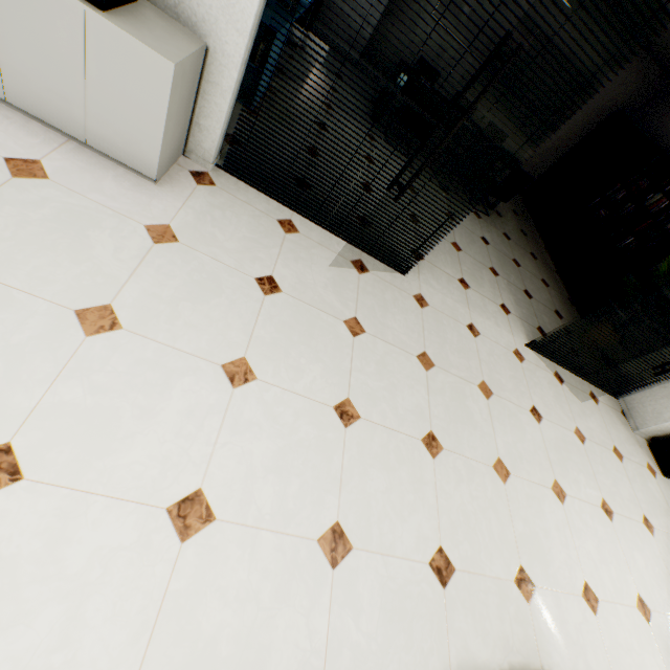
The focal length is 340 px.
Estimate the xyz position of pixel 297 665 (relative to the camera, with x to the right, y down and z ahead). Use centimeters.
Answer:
(-16, 140, 142)

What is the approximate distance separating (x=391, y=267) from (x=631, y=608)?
3.51 metres

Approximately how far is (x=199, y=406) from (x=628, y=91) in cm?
987

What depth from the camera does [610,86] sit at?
6.74 m

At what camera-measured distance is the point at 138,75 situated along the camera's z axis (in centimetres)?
184

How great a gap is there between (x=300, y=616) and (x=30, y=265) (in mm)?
2117

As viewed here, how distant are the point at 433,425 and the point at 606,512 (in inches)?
86.6

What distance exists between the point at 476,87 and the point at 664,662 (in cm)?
885

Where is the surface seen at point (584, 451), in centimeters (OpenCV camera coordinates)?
(268, 125, 360)

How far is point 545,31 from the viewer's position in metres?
6.23

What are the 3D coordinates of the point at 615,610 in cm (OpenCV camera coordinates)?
(217, 213, 259)

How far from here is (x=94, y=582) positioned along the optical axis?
1232 mm

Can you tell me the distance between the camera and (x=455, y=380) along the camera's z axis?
119 inches

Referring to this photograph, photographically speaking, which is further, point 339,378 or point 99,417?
point 339,378

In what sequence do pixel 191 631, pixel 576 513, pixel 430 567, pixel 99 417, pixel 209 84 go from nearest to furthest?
pixel 191 631, pixel 99 417, pixel 430 567, pixel 209 84, pixel 576 513

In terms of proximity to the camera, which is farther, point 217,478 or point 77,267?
point 77,267

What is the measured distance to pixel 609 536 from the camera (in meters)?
3.05

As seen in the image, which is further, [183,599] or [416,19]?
[416,19]

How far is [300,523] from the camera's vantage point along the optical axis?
171 cm

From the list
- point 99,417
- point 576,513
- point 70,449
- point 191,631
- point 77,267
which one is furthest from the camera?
point 576,513

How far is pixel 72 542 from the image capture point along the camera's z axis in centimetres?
125

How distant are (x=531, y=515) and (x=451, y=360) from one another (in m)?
1.37

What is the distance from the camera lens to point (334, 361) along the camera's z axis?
7.84 ft
